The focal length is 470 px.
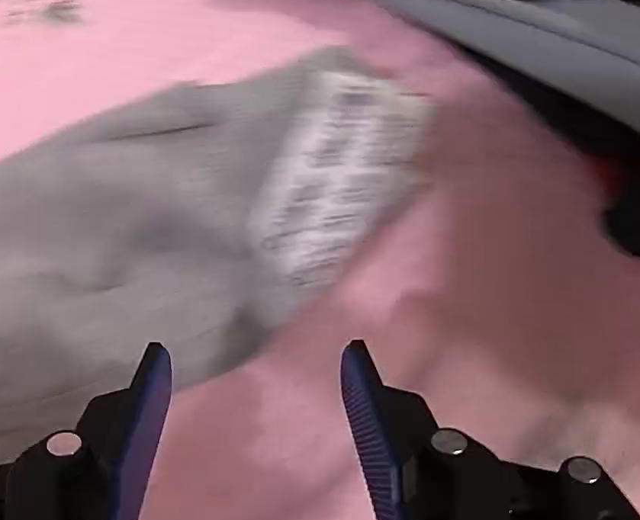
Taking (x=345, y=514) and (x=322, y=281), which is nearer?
(x=345, y=514)

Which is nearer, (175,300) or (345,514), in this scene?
(345,514)

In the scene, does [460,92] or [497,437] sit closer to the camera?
[497,437]

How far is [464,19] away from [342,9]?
3.20 inches

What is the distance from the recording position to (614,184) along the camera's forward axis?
0.16m

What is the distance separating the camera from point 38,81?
0.857ft

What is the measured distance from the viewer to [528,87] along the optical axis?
17.5cm

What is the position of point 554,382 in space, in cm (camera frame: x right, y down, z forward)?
(8.3, 4.3, 14.7)

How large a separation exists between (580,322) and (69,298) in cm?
21.5

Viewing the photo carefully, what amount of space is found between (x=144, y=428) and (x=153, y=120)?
0.526 ft

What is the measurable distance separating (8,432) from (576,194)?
27.6 centimetres

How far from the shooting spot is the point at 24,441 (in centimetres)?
18.1

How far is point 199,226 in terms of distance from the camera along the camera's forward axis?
0.626 feet

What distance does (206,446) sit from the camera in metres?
0.17

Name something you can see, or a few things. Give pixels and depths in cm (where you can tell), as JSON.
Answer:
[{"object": "pink sheet", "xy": [458, 272], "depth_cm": 16.7}, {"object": "white printed label", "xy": [334, 173]}, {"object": "pants", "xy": [22, 258], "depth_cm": 20.7}]

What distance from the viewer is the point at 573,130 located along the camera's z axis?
0.548 feet

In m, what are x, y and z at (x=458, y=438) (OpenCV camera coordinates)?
(0.025, 0.032, 0.078)

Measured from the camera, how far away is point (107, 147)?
0.669 feet
